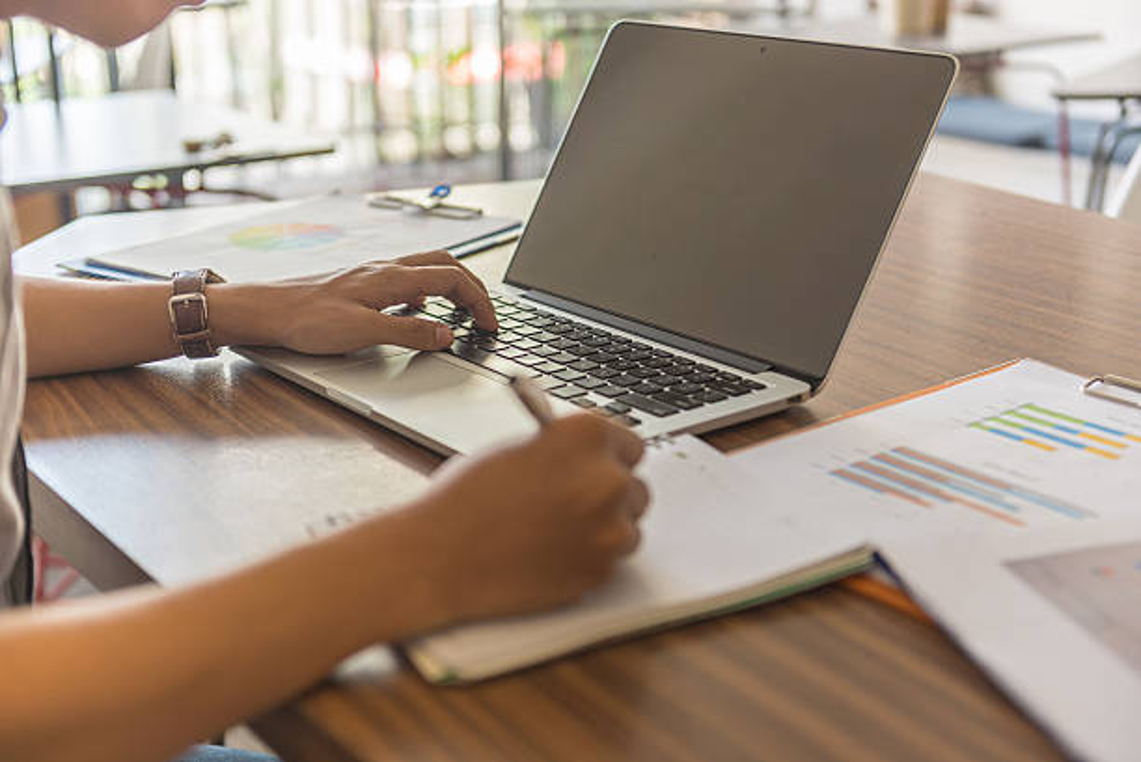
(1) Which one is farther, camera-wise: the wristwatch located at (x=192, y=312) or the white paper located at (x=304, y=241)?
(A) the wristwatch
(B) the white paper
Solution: (B) the white paper
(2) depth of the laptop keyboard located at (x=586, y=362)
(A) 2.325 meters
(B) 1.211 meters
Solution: (B) 1.211 meters
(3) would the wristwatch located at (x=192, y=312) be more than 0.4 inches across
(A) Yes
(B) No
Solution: (A) Yes
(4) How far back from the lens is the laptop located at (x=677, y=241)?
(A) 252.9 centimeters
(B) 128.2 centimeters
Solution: (B) 128.2 centimeters
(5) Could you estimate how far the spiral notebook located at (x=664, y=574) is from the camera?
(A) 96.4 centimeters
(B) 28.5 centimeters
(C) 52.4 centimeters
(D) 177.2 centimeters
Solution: (A) 96.4 centimeters
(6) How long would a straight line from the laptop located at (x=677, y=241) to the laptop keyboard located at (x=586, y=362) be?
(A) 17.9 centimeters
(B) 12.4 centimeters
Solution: (B) 12.4 centimeters
